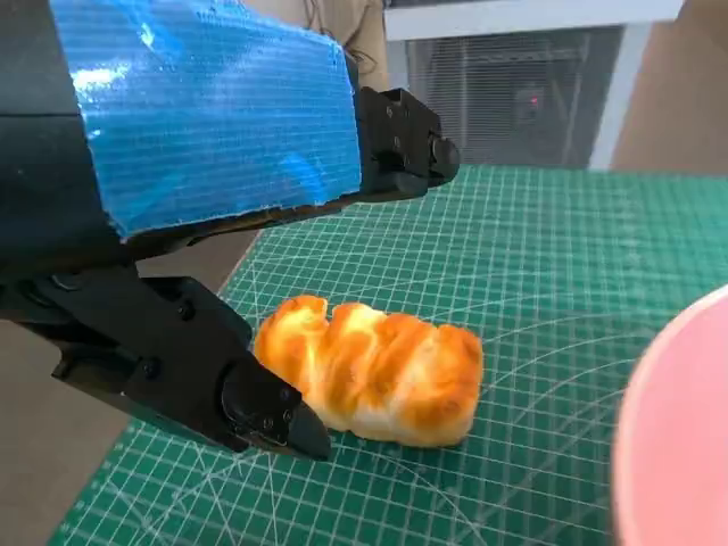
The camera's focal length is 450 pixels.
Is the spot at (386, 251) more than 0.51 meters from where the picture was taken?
no

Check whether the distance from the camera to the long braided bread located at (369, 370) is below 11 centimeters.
no

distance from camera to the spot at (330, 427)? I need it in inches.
8.5 inches.

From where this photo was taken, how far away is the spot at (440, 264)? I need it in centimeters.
Roughly 29.9 centimeters from the viewpoint.

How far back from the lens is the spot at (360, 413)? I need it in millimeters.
I'd estimate 198 millimeters.

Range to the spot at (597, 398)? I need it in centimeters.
I'd say 21.8 centimeters.

